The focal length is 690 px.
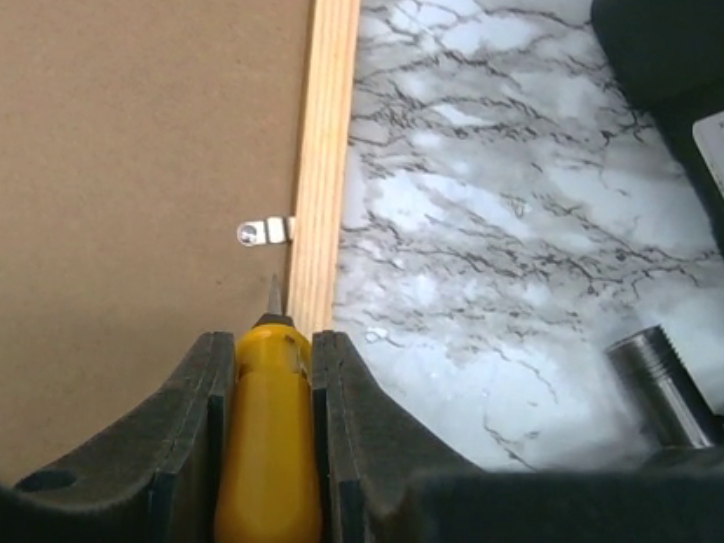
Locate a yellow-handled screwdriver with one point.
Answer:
[267,449]

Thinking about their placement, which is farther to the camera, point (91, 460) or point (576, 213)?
point (576, 213)

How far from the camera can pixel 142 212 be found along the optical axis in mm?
227

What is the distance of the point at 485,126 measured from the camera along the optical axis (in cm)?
24.8

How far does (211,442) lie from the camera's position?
3.38 inches

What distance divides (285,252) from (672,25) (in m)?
0.137

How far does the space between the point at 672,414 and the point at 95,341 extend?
192 millimetres

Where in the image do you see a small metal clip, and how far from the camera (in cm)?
(262, 234), 22.9 cm

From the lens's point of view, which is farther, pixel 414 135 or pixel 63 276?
pixel 414 135

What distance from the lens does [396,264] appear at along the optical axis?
0.792ft

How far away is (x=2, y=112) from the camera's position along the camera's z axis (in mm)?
221

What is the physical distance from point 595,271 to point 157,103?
6.52 inches

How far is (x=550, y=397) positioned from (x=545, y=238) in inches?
2.21

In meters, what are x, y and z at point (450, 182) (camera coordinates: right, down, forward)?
(0.031, -0.032, 0.245)

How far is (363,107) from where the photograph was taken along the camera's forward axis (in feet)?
0.794

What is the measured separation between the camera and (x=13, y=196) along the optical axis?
0.221m

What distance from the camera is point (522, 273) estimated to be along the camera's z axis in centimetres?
24.8

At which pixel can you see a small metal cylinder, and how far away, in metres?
(660, 372), 0.235 metres

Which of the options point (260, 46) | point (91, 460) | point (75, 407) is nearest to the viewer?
point (91, 460)

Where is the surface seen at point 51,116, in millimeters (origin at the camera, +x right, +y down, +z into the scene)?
(-106, -53, 224)
